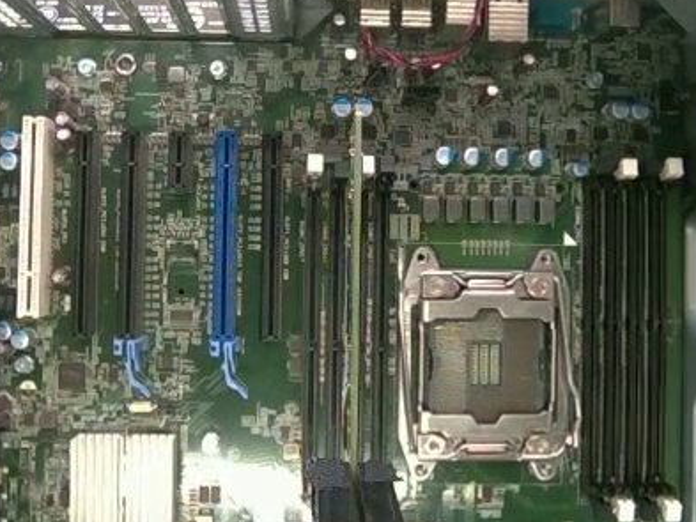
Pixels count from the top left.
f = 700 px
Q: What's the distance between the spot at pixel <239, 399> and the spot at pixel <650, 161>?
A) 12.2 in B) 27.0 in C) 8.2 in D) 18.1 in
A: C) 8.2 in
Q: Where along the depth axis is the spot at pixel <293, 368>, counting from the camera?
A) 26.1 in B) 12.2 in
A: B) 12.2 in
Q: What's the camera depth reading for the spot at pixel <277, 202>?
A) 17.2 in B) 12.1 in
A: B) 12.1 in
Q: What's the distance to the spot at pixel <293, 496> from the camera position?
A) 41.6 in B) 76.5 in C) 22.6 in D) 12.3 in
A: D) 12.3 in
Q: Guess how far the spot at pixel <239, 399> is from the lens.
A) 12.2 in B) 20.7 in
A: A) 12.2 in
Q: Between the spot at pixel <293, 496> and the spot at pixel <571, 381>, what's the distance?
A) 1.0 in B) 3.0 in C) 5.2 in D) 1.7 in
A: C) 5.2 in
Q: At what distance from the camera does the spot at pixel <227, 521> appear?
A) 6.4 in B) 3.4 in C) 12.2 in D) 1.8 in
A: C) 12.2 in
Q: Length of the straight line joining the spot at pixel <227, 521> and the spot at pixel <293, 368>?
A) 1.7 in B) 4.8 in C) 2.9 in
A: C) 2.9 in
